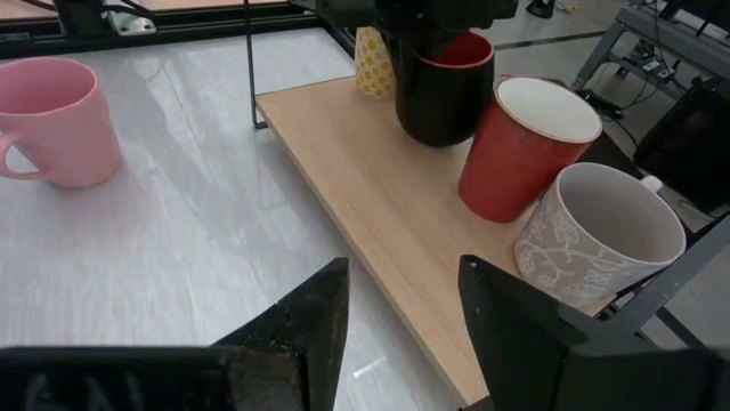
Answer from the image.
<question>How distant is the grey patterned mug at (592, 239) from the gripper fingertips?</question>
<answer>8.1 inches</answer>
<question>The red mug at (521, 145) left of the gripper?</question>
<answer>No</answer>
<question>So how far away from us is the red mug at (521, 145) in this picture?</question>
<answer>11.7 inches</answer>
